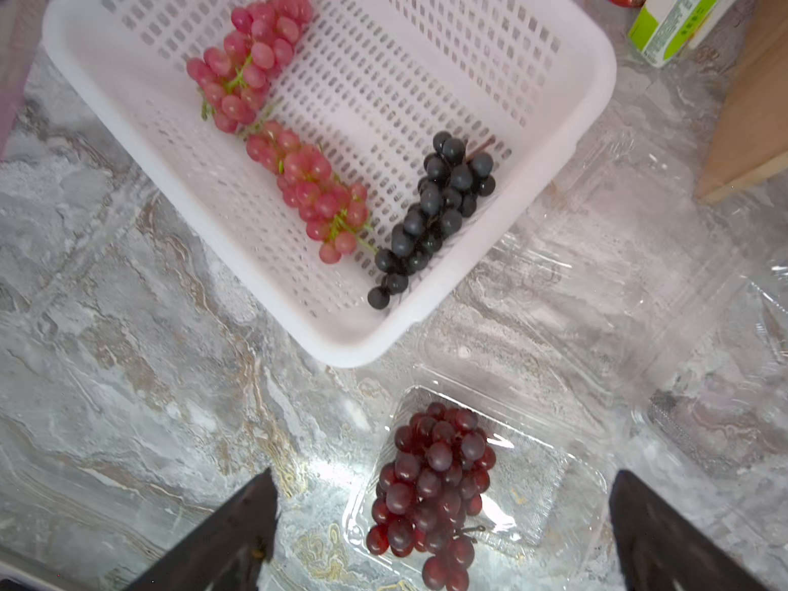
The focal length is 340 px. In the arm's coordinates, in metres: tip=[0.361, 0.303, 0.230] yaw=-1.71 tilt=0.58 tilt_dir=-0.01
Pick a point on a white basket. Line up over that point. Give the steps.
White basket: at (402, 70)
Going straight down, the gripper lands at: (459, 386)
Gap right in the picture ≈ -0.054 m
Gap up in the picture ≈ 0.280 m
Picture right, in the arm's axes = (cos(yaw), sin(yaw)) = (cos(-1.71), sin(-1.71)) = (-0.139, -0.990)
Picture up, in the arm's axes = (-sin(yaw), cos(yaw)) = (0.990, -0.139)
Move = gap right × picture right + gap up × picture up = -0.054 × (-0.139, -0.990) + 0.280 × (0.990, -0.139) = (0.285, 0.015) m
New position = tip + move = (0.361, 0.303) + (0.285, 0.015) = (0.646, 0.318) m
Distance to move = √(0.285² + 0.015²) = 0.285 m
Lined up before the move (within 0.02 m)? 0.285 ≥ 0.02, so no
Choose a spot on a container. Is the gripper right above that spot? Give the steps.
Container: at (544, 513)
Going straight down, the gripper lands at: (459, 386)
Gap right in the picture ≈ 0.073 m
Gap up in the picture ≈ -0.100 m
Picture right, in the arm's axes = (cos(yaw), sin(yaw)) = (cos(-1.71), sin(-1.71)) = (-0.139, -0.990)
Picture up, in the arm's axes = (-sin(yaw), cos(yaw)) = (0.990, -0.139)
Move = gap right × picture right + gap up × picture up = 0.073 × (-0.139, -0.990) + (-0.100) × (0.990, -0.139) = (-0.109, -0.058) m
New position = tip + move = (0.361, 0.303) + (-0.109, -0.058) = (0.252, 0.245) m
Distance to move = √((-0.109)² + (-0.058)²) = 0.123 m
Lined up (within 0.02 m)? 0.123 ≥ 0.02, so no
